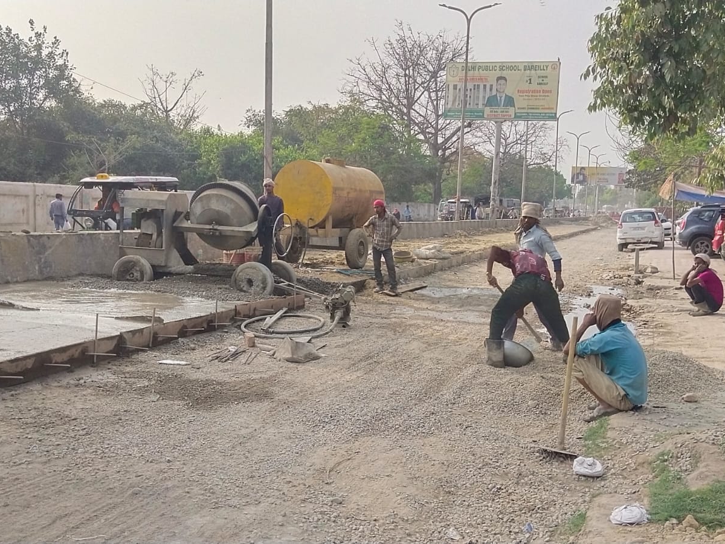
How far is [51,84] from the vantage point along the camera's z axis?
34890 millimetres

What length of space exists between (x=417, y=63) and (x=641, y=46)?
139 ft

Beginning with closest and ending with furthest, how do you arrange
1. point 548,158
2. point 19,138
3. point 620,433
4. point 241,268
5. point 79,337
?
point 620,433 < point 79,337 < point 241,268 < point 19,138 < point 548,158

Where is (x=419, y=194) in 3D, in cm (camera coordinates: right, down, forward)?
(440, -598, 5799)

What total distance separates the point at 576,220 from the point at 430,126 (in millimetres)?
31635

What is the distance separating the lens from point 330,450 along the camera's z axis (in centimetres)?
488

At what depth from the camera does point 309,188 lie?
15339mm

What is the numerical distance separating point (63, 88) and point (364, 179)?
942 inches

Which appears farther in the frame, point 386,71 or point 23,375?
point 386,71

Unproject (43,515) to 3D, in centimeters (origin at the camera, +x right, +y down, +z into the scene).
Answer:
(-156, 119, 368)

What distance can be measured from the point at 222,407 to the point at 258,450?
0.99m

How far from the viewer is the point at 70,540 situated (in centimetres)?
347

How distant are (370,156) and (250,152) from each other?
8887 millimetres

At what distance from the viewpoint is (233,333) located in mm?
8692

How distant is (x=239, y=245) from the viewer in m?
11.3

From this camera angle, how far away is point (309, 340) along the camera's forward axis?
27.4 feet

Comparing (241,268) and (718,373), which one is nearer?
(718,373)

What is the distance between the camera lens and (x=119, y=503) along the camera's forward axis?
388cm

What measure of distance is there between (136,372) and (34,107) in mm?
31833

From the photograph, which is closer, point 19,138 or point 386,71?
point 19,138

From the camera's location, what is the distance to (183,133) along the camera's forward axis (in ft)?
140

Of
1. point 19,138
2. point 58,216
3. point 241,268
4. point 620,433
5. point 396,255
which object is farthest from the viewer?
point 19,138

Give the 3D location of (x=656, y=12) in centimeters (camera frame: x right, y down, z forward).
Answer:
(290, -256, 742)
